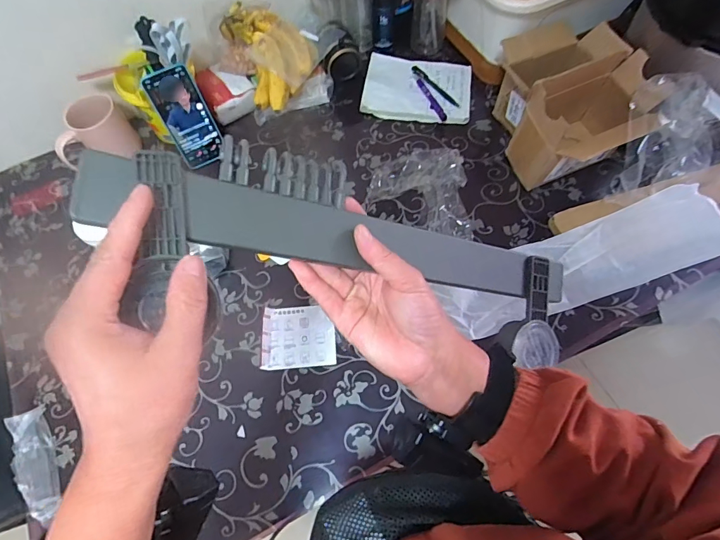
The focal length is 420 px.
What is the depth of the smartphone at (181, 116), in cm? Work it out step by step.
Edges: (160, 70), (212, 163)
Actual span parallel to the image plane ≈ 19.0 cm
Span in pixels = √((212 - 160)² + (163 - 70)²) = 107 px
Depth = focal length × actual span / span in pixels = 420 × 19.0 / 107 = 74.6 cm
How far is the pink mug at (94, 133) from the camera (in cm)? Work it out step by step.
Edges: (55, 151), (138, 133)
Actual span parallel to the image plane ≈ 15.6 cm
Span in pixels = √((138 - 55)² + (151 - 133)²) = 85 px
Depth = focal length × actual span / span in pixels = 420 × 15.6 / 85 = 77.1 cm
